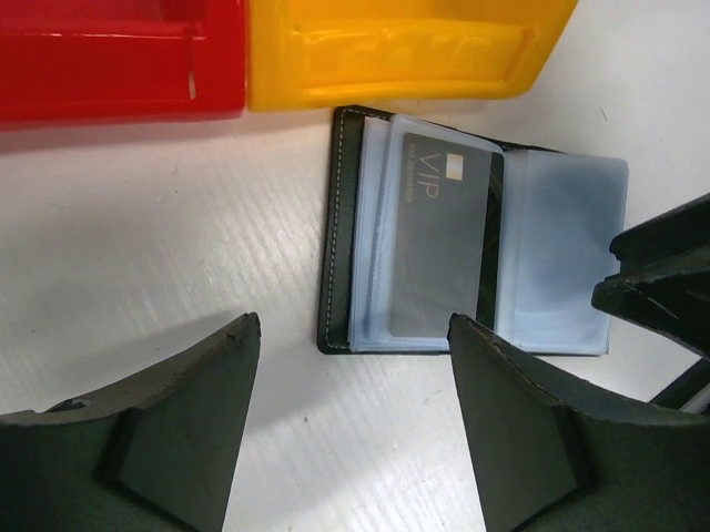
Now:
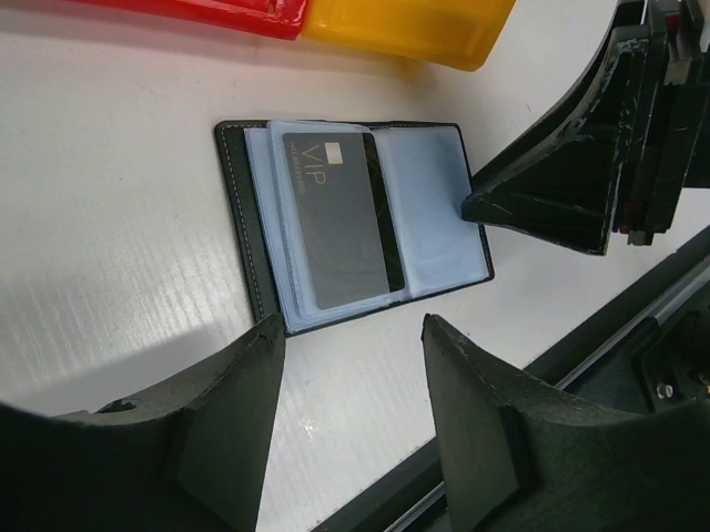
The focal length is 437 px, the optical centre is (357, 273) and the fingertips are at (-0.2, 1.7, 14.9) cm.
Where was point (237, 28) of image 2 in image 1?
[156, 120]
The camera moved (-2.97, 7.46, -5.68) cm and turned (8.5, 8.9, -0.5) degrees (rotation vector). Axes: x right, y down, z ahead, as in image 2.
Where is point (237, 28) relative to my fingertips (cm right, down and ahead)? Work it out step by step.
Match in image 1: (156, 120)
Lens distortion: small
Corrected for the turn = (156, 120) rotated by (-8.5, -8.9, 0.5) degrees = (79, 178)
Parallax in x = 79 - 237 = -158 px
Pixels from centre = 79 - 357 = -278 px
Depth = (focal length × move right - pixels from centre × move ahead) / parallax = (437 × (-2.97) - (-278) × (-5.68)) / (-158) = (-1297.89 - 1579.04) / (-158) = -2876.93 / (-158) = 18.2 cm
Right of the camera = (x - centre x) × depth / focal length = (237 - 357) × 18.2 / 437 = -5.0 cm
Down from the camera = (y - centre y) × depth / focal length = (28 - 273) × 18.2 / 437 = -10.2 cm
Offset = (right, down, depth) - fingertips = (-5.0, -10.2, 18.2) - (-0.2, 1.7, 14.9) = (-4.8, -11.9, 3.3) cm
Between the fingers? no
